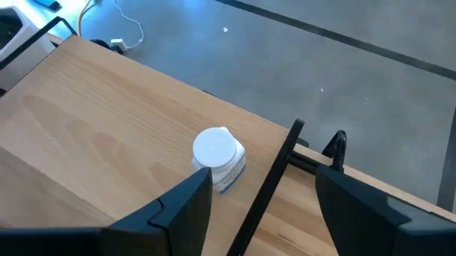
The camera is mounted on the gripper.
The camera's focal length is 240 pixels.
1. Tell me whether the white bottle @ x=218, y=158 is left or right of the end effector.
left
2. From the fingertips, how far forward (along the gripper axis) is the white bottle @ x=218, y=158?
102mm
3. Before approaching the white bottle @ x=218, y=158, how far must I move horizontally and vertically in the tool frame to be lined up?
34mm to the left / 40mm down
